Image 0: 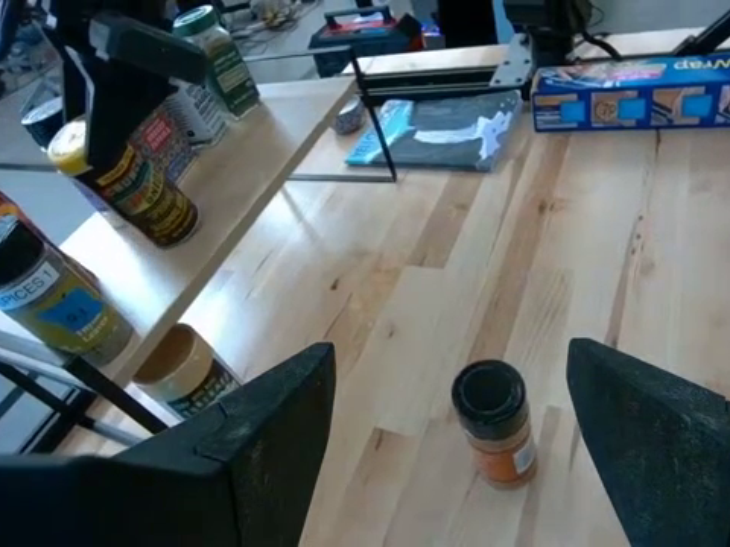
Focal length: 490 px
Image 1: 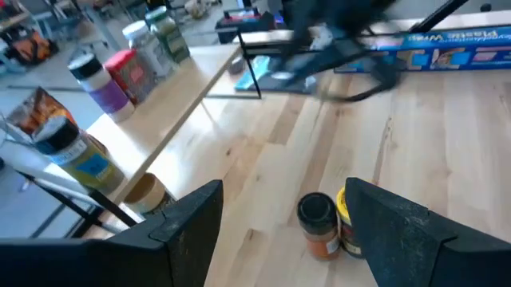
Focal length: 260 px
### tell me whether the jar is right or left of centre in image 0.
Left

